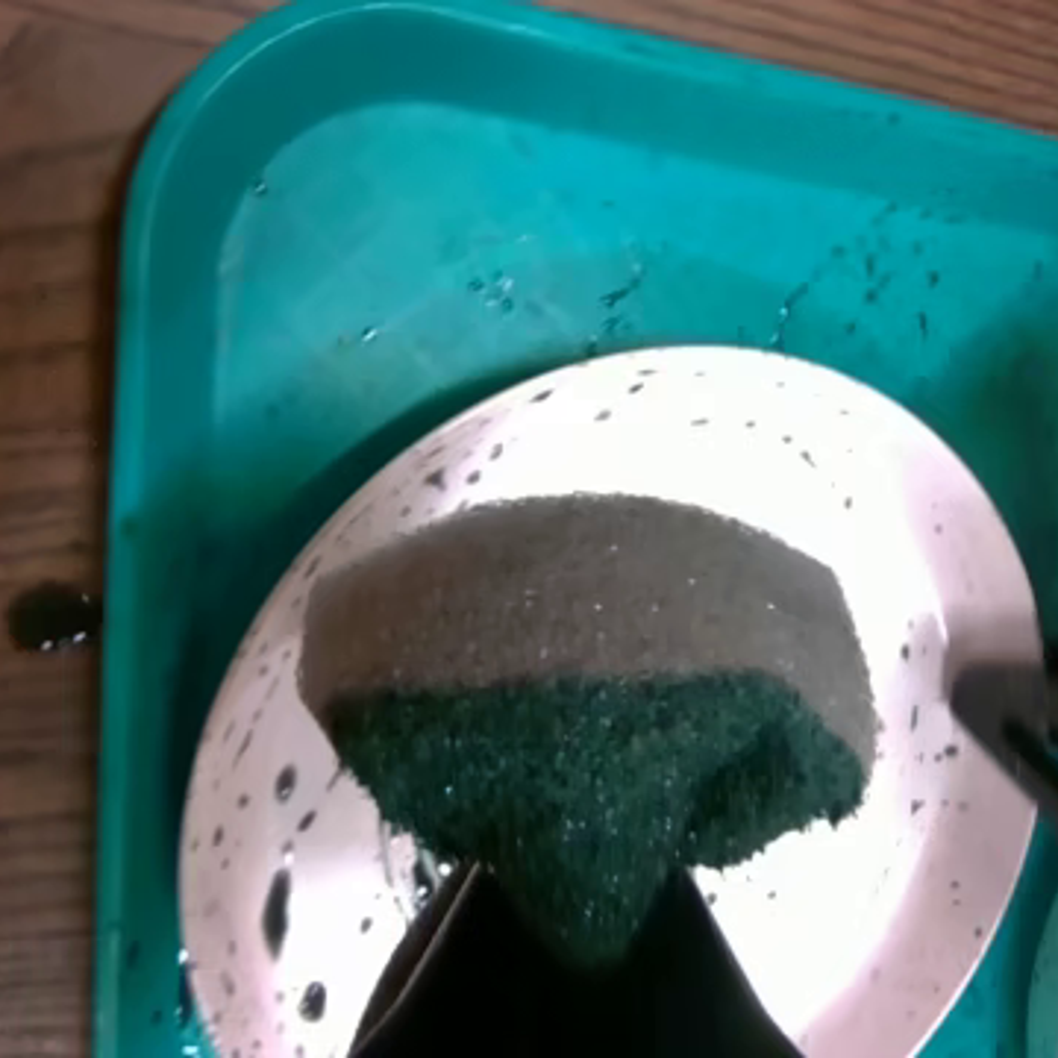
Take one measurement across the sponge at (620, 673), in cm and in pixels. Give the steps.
Actual span ~ 4.4 cm
Edges: (388, 818), (807, 557)
Span in the image = sqrt((807 - 388)**2 + (818 - 557)**2) = 494 px
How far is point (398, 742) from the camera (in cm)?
7.5
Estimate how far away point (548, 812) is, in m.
0.07
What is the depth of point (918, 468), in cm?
20.3
